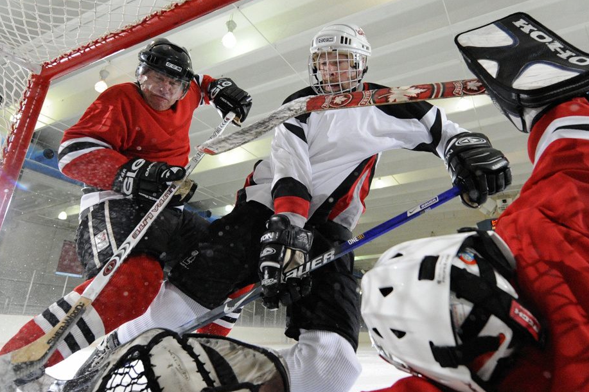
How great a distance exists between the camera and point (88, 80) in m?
4.89

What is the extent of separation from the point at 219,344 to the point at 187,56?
1155 millimetres

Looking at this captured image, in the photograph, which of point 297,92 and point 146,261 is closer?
point 146,261

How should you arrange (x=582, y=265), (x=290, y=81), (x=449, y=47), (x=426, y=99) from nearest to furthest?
(x=582, y=265)
(x=426, y=99)
(x=449, y=47)
(x=290, y=81)

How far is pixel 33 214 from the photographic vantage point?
779cm

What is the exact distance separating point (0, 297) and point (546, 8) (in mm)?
7054

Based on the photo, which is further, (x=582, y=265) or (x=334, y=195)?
(x=334, y=195)

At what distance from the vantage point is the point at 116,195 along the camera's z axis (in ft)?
4.90

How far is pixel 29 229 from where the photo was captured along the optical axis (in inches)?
311

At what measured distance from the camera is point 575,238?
0.52 metres

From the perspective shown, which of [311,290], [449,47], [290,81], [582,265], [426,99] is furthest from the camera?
[290,81]

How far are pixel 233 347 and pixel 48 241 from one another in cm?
848

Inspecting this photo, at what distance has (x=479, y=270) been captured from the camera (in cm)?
53

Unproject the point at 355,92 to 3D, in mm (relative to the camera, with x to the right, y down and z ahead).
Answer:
(179, -299, 1239)

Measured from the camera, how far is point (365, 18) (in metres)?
3.59

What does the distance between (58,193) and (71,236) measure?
1.57 m

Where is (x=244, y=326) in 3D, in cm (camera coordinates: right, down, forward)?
(-87, 235, 849)

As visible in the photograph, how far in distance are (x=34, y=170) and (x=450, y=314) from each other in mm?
7271

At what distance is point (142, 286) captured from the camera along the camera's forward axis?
1349 mm

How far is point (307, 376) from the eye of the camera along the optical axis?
1211 millimetres

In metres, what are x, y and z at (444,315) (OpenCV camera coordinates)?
(0.18, 0.14, 0.51)

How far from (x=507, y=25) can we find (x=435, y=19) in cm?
322

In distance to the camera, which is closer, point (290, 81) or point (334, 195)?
point (334, 195)
